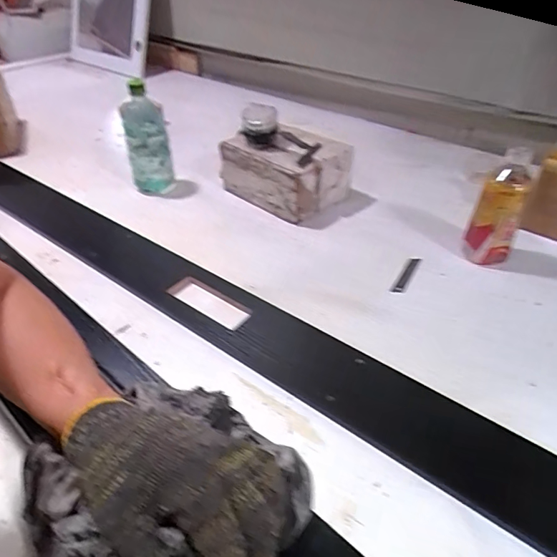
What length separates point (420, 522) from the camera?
1.317ft

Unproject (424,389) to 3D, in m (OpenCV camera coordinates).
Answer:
(0.168, 0.128, 0.503)

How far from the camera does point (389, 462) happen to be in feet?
1.458

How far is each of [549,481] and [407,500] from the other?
14.0cm

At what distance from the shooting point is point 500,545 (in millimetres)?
386

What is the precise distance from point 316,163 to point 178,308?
35.0cm

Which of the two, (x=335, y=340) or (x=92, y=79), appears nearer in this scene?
(x=335, y=340)

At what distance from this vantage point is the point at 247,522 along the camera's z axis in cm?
23.9

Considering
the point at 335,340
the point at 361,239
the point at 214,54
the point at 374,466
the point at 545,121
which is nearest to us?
the point at 374,466

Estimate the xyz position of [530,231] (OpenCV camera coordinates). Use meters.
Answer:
(0.435, -0.081, 0.749)

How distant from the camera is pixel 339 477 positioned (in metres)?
0.434

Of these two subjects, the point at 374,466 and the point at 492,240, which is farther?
the point at 492,240

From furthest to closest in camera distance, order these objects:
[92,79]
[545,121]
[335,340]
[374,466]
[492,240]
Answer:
1. [92,79]
2. [545,121]
3. [492,240]
4. [335,340]
5. [374,466]

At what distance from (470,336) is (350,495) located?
27.7 cm

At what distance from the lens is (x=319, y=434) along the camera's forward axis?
0.472 metres

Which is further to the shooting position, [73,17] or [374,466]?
[73,17]

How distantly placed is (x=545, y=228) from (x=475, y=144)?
42.2cm

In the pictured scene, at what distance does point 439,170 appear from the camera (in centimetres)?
93.8

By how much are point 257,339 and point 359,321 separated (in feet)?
0.466

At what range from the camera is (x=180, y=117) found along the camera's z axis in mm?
1534

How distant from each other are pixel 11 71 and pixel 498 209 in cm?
180.8

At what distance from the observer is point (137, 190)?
890 mm

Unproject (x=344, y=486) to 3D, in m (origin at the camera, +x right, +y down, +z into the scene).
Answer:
(0.065, 0.205, 0.428)
